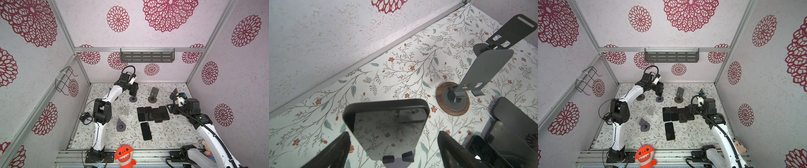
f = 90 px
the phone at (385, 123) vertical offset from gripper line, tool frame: Up by 2.1 cm
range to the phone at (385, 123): 8.2 cm
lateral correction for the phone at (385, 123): Left by 0.8 cm
